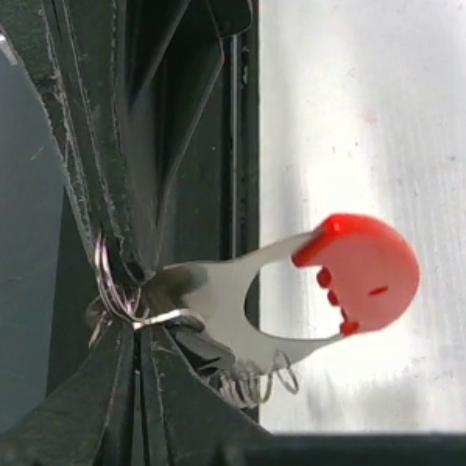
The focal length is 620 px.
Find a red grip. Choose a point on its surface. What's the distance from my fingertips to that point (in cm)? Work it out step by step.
Where the fingertips would meet: pixel (135, 338), depth ≈ 14.9 cm
Red grip: pixel (371, 275), depth ≈ 16.5 cm
Ahead = object depth - fingertip depth = 16.5 - 14.9 = 1.6 cm
Right of the fingertips ≈ 6.3 cm
Down from the fingertips ≈ -1.5 cm
Total distance = √(ahead² + right² + down²) = √(1.6² + 6.3² + (-1.5)²) = 6.7 cm
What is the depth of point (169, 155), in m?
0.159
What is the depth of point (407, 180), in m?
0.324
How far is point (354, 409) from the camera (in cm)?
30.9
